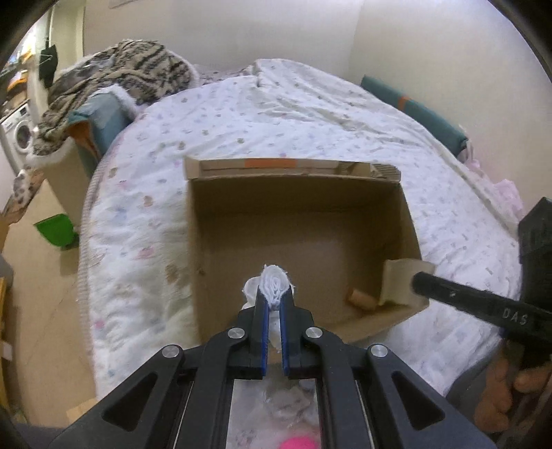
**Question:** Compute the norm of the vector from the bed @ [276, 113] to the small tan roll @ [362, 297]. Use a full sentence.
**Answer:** Measured point to point, the bed @ [276, 113] and the small tan roll @ [362, 297] are 0.692 meters apart.

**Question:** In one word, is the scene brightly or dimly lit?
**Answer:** Brightly

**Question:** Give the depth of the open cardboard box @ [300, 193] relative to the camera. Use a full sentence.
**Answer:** The z-distance from the camera to the open cardboard box @ [300, 193] is 0.265 meters.

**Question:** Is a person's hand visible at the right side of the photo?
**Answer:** Yes, at the lower right.

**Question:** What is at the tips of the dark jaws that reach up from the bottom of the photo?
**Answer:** A crumpled white, cloth-like item is at the tips of the jaws.

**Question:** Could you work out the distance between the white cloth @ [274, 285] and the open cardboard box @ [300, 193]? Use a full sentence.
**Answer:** The straight-line distance between the white cloth @ [274, 285] and the open cardboard box @ [300, 193] is 0.173 meters.

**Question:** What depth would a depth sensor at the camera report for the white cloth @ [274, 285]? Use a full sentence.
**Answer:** Seen from the camera, the white cloth @ [274, 285] lies at a depth of 0.115 meters.

